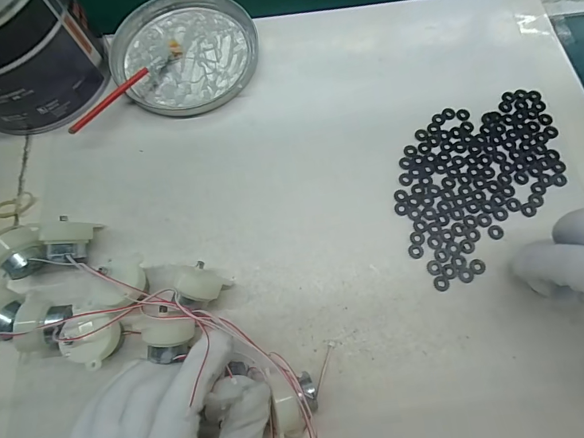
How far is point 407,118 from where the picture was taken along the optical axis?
0.283m

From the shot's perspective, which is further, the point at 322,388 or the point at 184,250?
the point at 184,250

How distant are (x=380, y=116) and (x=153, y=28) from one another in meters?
0.234

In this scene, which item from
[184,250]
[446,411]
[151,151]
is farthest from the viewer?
[151,151]

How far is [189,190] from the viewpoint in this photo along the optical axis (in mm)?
275

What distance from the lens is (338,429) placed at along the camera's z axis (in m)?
0.208

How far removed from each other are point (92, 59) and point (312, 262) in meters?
0.251

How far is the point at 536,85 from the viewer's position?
0.284 meters

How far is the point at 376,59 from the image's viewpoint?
1.000 ft

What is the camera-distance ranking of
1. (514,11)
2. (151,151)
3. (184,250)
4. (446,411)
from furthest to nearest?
(514,11) > (151,151) > (184,250) > (446,411)

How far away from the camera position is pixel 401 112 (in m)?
0.285

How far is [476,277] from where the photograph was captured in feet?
0.774

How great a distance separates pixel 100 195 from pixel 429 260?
0.852ft

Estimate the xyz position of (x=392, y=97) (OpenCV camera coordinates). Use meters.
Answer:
(0.086, -0.104, 0.290)

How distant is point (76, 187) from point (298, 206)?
0.593ft

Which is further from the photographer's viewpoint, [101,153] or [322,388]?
[101,153]

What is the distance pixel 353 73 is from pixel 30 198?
0.288m

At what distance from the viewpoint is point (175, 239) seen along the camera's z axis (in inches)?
10.20

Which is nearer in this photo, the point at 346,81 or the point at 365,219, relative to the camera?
the point at 365,219

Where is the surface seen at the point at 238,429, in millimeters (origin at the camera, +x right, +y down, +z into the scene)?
(-28, 112, 180)

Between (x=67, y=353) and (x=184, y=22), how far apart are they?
0.988ft

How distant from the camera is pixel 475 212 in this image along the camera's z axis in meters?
0.251

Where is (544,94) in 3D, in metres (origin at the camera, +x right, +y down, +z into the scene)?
(0.212, -0.105, 0.281)
